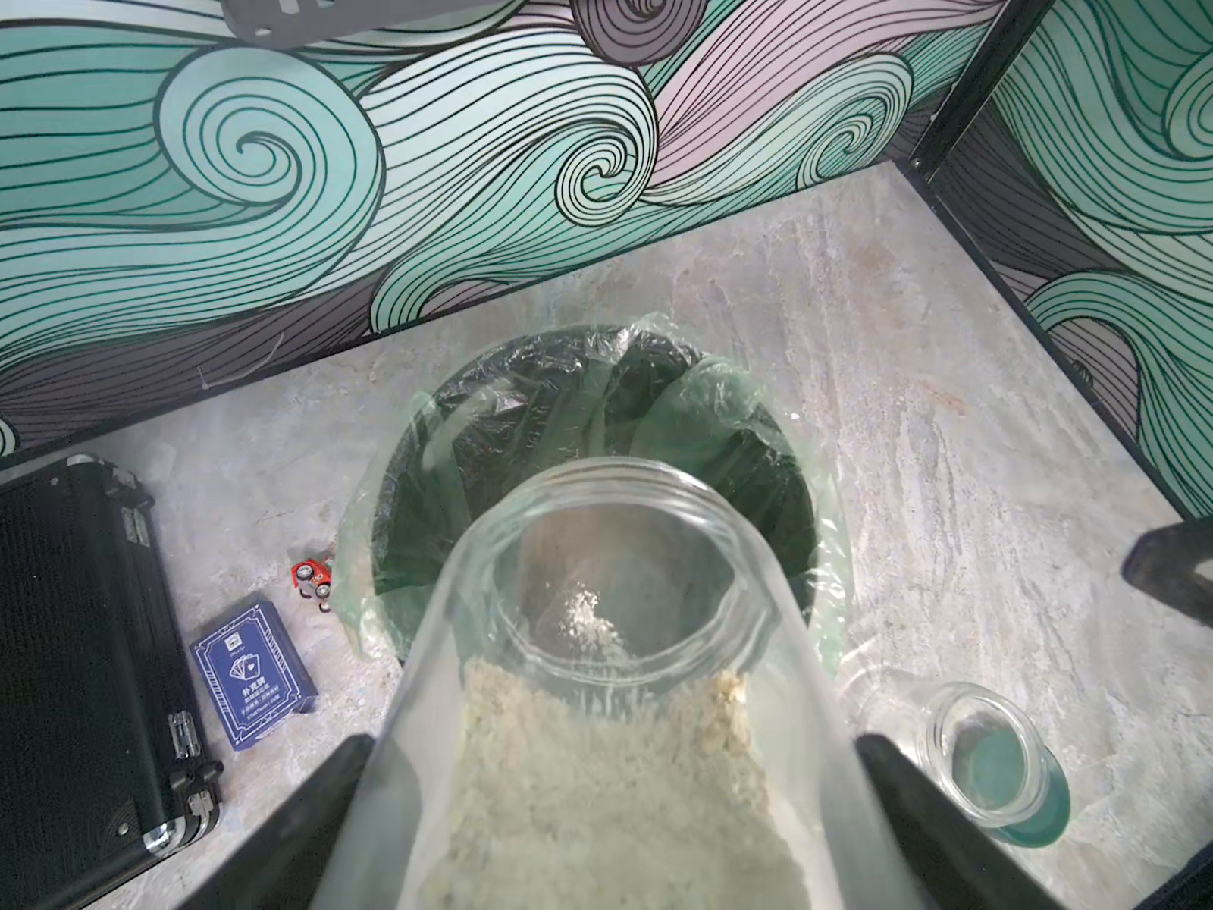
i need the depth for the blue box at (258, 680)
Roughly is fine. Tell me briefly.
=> From the lens, the blue box at (258, 680) is about 40 centimetres away.
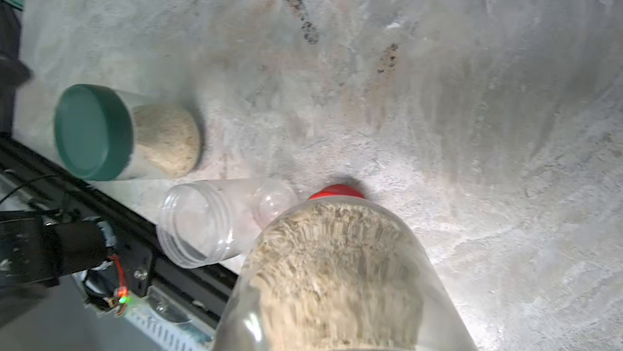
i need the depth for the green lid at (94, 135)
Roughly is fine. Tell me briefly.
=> From the lens, the green lid at (94, 135) is about 29 centimetres away.
